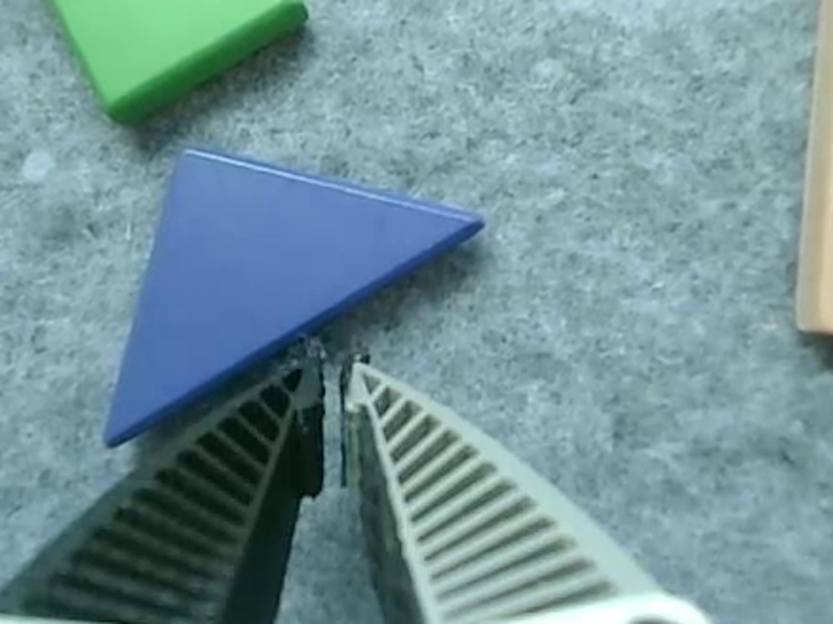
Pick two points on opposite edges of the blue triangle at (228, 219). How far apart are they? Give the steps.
Actual size ≈ 3.3 cm
Opposite edges: (187, 149), (297, 337)
Apparent size = √((297 - 187)² + (337 - 149)²) = 218 px
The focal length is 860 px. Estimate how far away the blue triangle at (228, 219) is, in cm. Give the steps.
Distance = focal length · actual size / apparent size = 860 · 3.3 / 218 = 13.0 cm
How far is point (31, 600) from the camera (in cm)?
8.1
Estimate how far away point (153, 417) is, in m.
0.127
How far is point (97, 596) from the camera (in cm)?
8.3
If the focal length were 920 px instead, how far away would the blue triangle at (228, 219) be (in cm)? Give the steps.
Distance = focal length · actual size / apparent size = 920 · 3.3 / 218 = 13.9 cm
